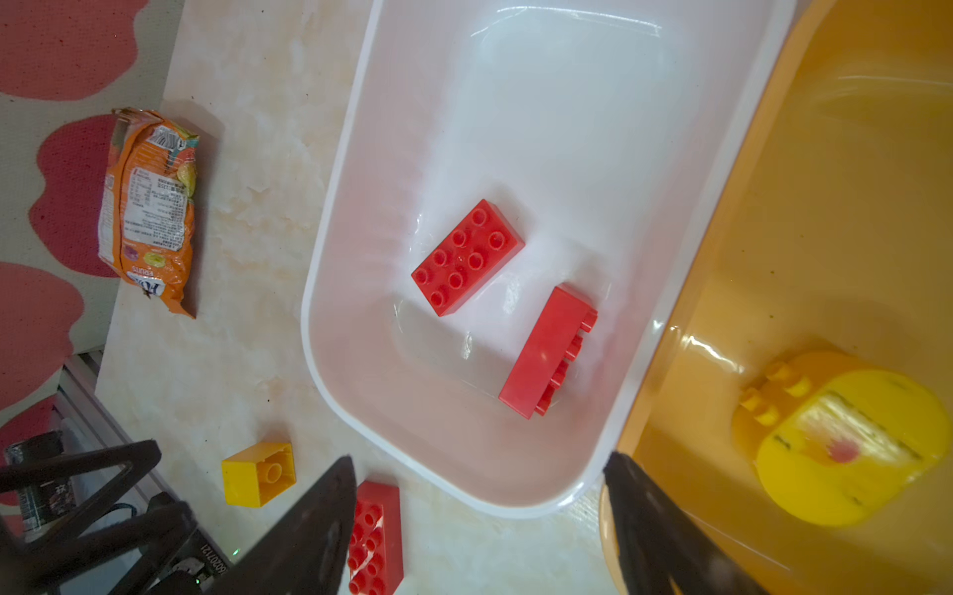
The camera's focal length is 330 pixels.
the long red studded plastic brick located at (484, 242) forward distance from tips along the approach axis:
117 millimeters
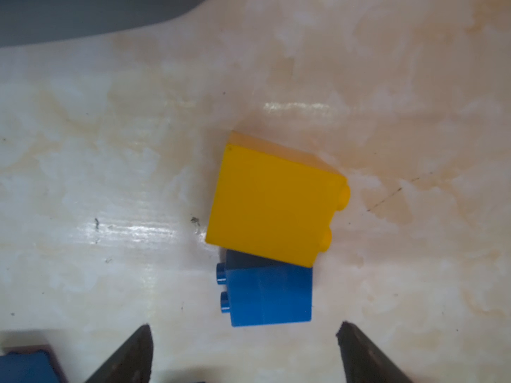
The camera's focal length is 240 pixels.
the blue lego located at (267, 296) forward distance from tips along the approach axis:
16 millimeters
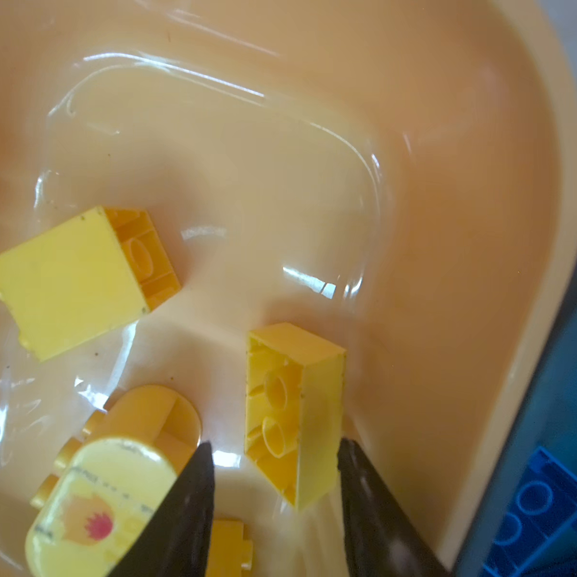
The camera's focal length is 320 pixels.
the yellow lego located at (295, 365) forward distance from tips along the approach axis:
16 millimeters
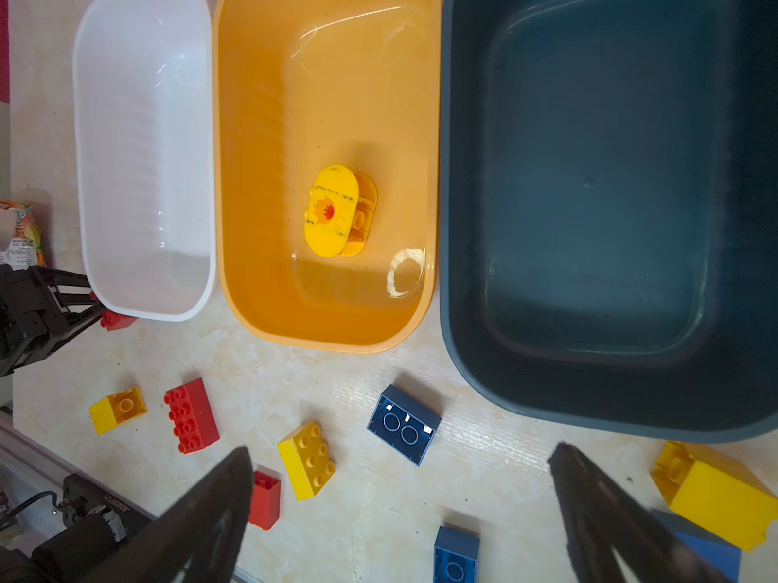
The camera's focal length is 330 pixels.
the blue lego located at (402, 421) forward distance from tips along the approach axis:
116 millimeters
